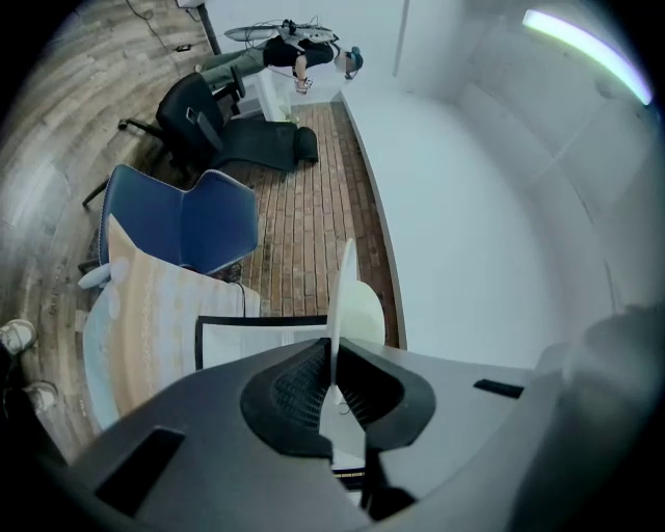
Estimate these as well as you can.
<question>Work out how far the surface at (374, 223) is from the camera's viewpoint. I need it in cm.</question>
<answer>87</answer>
<question>Quick one: depth of the surface at (423, 188)? I need it in cm.</question>
<answer>78</answer>
<question>Need depth of the surface at (450, 209) from the camera. I need it in cm.</question>
<answer>73</answer>
<question>Which is further into the scene, the surface at (233, 309) or the surface at (394, 340)?</question>
<answer>surface at (394, 340)</answer>
